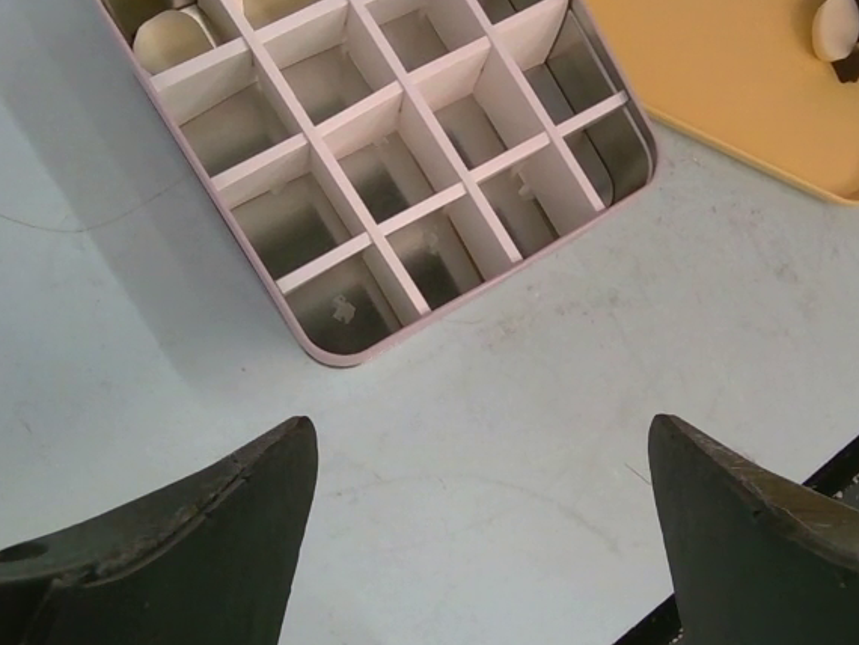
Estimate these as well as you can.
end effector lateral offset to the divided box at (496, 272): right 5 millimeters
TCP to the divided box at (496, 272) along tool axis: 136 millimeters
